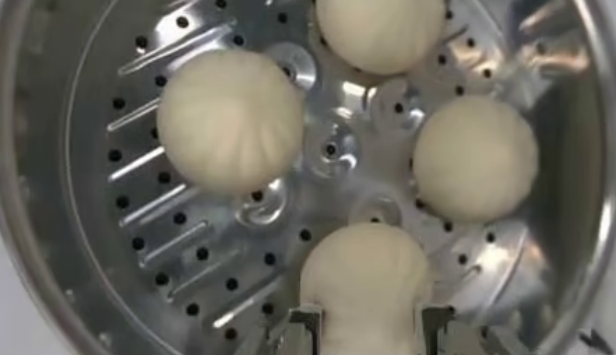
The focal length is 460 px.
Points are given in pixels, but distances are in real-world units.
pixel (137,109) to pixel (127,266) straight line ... 3.3 inches
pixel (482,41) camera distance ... 11.5 inches
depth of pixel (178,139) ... 8.9 inches
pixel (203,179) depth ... 9.1 inches
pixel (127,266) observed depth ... 9.7 inches
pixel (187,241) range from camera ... 10.0 inches
